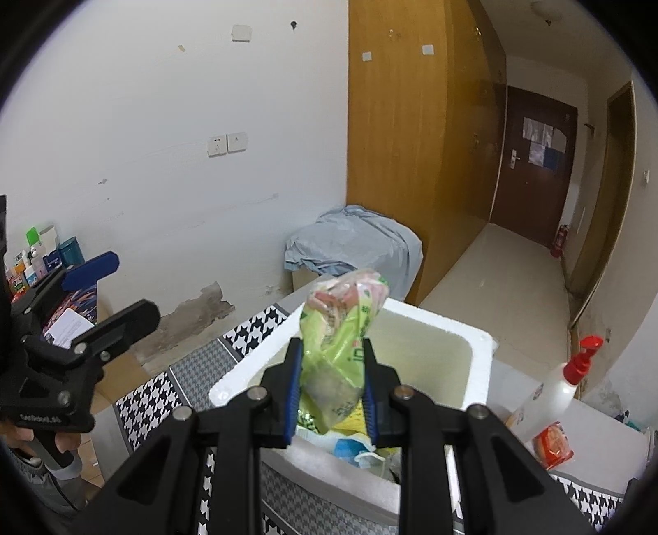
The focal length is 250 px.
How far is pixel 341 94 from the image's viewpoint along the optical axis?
1.142m

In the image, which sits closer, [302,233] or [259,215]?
[259,215]

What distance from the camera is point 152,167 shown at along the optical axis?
2.248 feet

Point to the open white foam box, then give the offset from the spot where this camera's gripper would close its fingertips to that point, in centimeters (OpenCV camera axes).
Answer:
[479,344], offset (13.3, 2.1, 6.3)

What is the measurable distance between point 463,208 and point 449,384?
1826 mm

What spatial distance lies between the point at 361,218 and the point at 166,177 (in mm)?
1054

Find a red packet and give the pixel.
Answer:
[551,447]

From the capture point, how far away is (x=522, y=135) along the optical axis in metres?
2.122

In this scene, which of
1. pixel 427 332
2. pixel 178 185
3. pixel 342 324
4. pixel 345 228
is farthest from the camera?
pixel 345 228

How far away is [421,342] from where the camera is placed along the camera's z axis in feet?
0.749

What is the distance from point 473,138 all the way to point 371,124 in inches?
31.18

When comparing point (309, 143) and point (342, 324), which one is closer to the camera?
point (342, 324)

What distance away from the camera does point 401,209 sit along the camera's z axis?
51.96 inches

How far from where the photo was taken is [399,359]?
252 mm

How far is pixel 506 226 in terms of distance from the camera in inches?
112.23

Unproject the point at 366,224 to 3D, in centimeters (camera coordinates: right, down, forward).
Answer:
(20.1, -30.7, 136.6)

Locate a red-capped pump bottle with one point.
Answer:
(564, 387)

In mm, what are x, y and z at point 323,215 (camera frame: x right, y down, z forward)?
(-38, -388, 1466)

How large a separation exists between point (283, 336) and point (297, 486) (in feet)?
0.619

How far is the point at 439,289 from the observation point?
1764 millimetres
